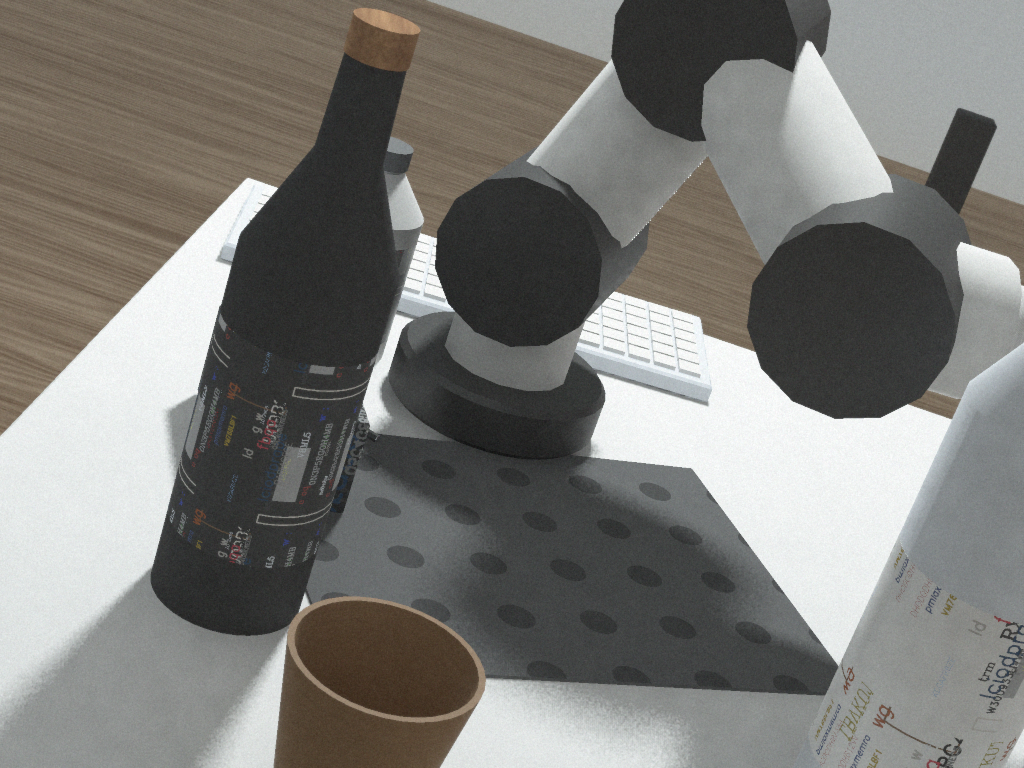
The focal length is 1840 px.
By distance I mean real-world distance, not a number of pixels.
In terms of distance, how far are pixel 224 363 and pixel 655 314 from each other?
23.76 inches

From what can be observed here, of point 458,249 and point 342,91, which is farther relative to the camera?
point 458,249

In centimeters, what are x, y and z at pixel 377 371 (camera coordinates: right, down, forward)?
(-8.7, -0.8, 119.6)

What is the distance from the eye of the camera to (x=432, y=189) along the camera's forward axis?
13.186 ft

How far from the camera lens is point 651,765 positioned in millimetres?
896

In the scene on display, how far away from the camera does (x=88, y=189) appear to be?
11.283ft

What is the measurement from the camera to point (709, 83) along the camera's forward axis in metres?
1.023

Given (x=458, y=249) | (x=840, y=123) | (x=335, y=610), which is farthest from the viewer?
(x=458, y=249)

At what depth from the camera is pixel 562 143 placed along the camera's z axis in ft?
3.586

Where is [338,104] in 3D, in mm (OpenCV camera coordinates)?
(-76, -122, 801)

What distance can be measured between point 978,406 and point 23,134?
3.060 meters

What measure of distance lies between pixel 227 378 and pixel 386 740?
19.5 centimetres

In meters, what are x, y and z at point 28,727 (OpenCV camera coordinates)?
(-0.206, 0.146, 0.782)

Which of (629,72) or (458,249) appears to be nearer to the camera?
(629,72)

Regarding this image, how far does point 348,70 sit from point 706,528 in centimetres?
44.9

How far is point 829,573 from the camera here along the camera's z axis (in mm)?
1135

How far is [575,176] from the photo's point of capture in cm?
108.6

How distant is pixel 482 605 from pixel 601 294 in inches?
8.66

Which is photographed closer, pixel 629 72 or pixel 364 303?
pixel 364 303

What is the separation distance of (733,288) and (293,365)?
128.95 inches

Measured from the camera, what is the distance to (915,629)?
0.818 meters

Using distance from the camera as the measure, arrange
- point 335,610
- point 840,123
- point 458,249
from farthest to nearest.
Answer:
point 458,249 > point 840,123 > point 335,610

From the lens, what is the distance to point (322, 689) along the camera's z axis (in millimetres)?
731
